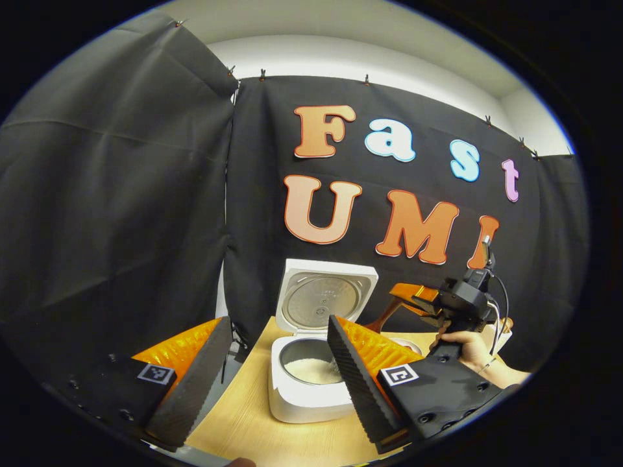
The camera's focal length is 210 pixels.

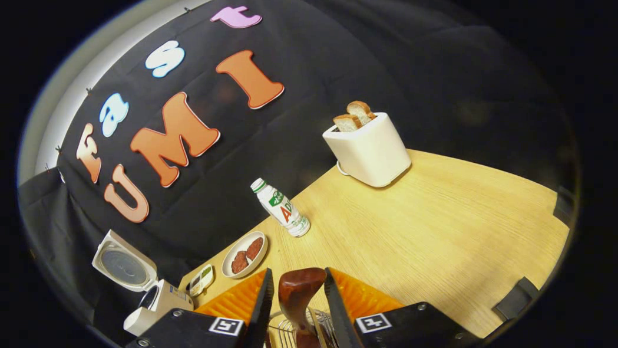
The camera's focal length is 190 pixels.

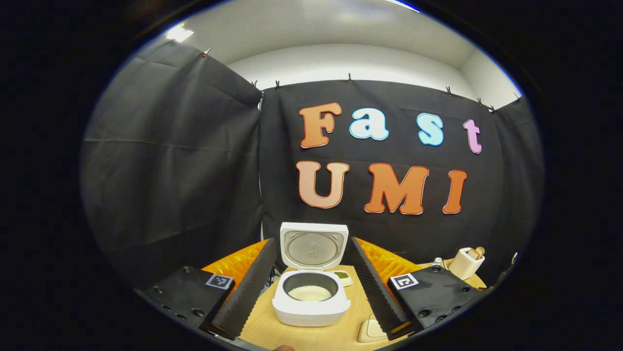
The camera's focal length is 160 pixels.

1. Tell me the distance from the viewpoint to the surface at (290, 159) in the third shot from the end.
88.0 cm
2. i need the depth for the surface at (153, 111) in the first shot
36.9 cm
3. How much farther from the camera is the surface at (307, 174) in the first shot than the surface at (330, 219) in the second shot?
45.0 cm
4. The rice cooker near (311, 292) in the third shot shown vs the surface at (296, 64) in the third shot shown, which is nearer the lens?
The rice cooker near (311, 292) in the third shot shown
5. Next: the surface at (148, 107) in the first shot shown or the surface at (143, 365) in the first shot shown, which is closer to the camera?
The surface at (143, 365) in the first shot shown
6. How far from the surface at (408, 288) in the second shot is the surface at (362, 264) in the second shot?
9.6 cm
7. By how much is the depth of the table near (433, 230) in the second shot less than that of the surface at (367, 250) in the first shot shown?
65.1 cm
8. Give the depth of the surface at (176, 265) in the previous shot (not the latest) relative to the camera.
75.8 cm
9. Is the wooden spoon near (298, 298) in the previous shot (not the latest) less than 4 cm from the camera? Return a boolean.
False
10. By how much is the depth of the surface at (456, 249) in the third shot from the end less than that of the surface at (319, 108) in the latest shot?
13.7 cm
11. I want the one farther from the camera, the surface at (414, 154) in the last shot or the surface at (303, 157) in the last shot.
The surface at (303, 157) in the last shot
